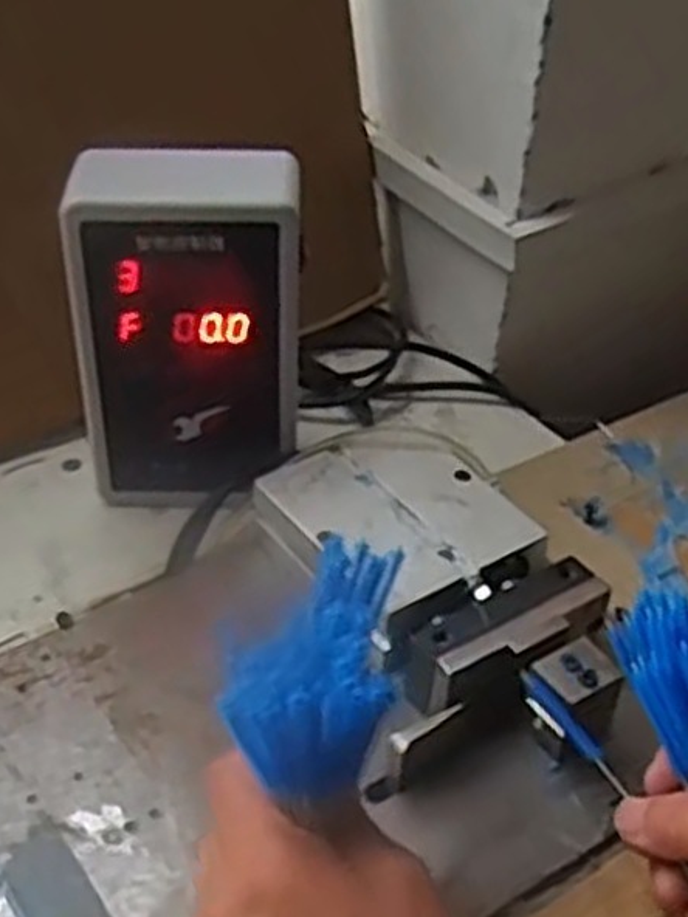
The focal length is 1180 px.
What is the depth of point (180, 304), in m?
0.565
